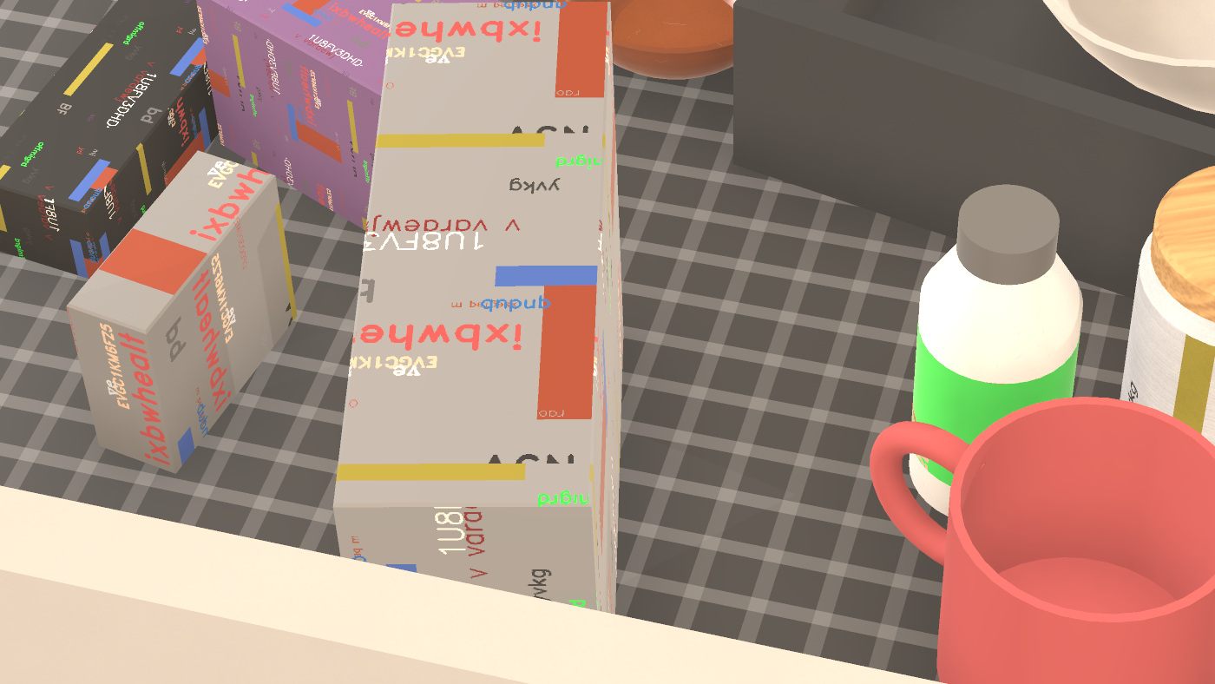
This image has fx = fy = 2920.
Please tell me the depth of the mug seen at [1067, 542] as seen from the camera.
=> It's about 91.6 centimeters away.
Say the depth of the spot at [643, 570].
=> Roughly 92.8 centimeters.
Estimate how far from the lens the spot at [619, 581] is.
=> Its depth is about 92.6 centimeters.
Depth-wise, which is further back, the spot at [916, 263] or the bottle seen at [993, 324]?
=> The spot at [916, 263].
depth from camera for the box seen at [184, 311]
=> 93.2 centimeters, roughly.
